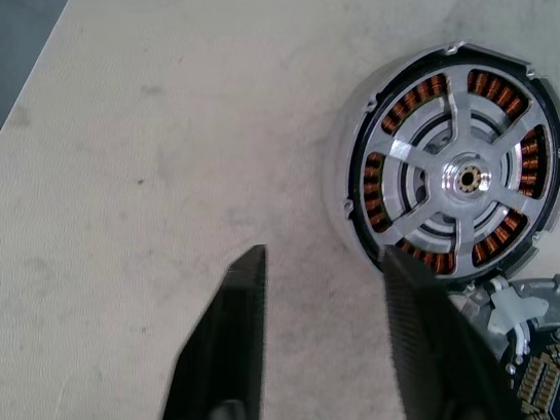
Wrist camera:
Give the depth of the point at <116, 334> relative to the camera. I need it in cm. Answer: 16
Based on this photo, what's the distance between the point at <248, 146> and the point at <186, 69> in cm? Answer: 4
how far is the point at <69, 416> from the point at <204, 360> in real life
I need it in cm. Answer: 13
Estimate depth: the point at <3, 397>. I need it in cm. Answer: 16
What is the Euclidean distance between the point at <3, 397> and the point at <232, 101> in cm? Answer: 14
